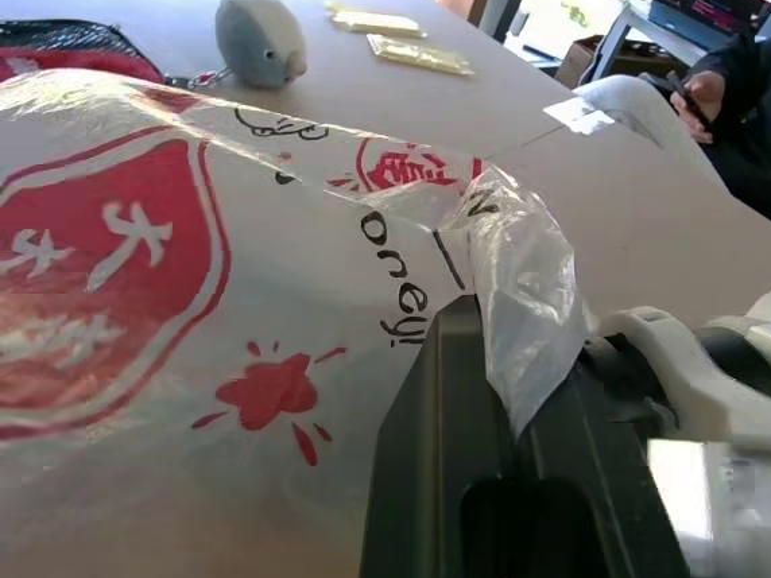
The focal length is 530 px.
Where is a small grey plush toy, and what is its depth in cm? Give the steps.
Pixel: (259, 35)
Endpoints: (217, 36), (302, 36)
Apparent size = 302 - 217 = 85 px
True size ~ 7.1 cm
Distance from the camera = focal length * true size / apparent size = 530 * 7.1 / 85 = 44.3 cm
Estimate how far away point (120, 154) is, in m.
0.11
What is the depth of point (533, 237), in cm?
8.9
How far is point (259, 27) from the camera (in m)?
0.43
